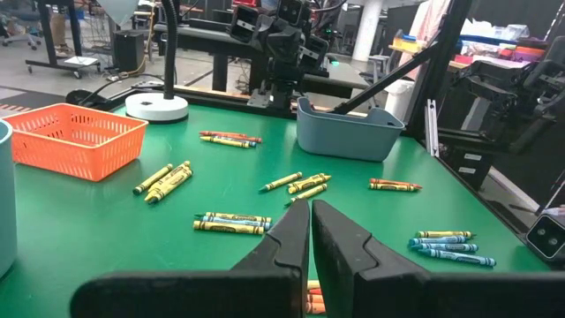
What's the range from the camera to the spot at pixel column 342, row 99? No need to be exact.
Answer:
41 in.
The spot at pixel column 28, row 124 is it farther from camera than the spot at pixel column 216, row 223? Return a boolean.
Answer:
True
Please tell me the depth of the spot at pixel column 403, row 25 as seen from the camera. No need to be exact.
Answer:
133 in.
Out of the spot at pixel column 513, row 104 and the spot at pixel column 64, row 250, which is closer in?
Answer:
The spot at pixel column 64, row 250.
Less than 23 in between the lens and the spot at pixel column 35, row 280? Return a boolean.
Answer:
True
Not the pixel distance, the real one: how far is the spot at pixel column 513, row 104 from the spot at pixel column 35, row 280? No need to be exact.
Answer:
38 in.
